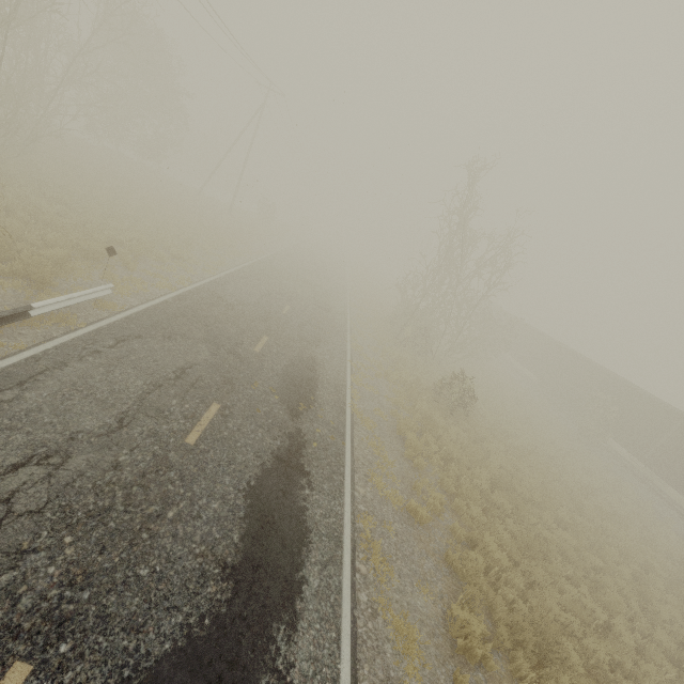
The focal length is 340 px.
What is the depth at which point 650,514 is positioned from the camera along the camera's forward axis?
18.6m

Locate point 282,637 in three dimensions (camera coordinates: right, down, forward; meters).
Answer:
(-0.82, 4.06, 4.70)

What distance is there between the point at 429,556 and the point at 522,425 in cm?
1522

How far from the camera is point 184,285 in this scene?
1380 centimetres

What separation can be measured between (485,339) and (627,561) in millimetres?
20051

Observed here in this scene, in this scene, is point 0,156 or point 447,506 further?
point 0,156

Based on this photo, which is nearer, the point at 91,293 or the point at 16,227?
the point at 91,293

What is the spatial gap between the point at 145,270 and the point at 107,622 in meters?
12.0

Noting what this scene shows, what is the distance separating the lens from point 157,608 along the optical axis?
13.9ft

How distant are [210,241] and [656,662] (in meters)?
25.6

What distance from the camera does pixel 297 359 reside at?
12.6 metres

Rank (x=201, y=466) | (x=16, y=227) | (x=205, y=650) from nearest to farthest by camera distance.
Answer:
(x=205, y=650), (x=201, y=466), (x=16, y=227)

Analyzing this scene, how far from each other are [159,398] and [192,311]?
203 inches

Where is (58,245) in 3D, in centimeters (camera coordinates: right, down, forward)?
(-914, -312, 1102)

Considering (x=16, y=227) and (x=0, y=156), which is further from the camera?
(x=0, y=156)

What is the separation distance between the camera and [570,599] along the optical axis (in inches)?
336

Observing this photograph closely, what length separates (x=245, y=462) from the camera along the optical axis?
703 centimetres

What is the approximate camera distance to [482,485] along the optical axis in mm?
11469

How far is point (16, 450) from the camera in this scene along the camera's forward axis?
5047mm

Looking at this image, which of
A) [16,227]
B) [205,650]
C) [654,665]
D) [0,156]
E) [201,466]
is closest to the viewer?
[205,650]

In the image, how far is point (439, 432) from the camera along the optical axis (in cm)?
1332

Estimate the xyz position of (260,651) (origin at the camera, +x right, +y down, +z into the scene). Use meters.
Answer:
(-1.06, 4.01, 4.43)
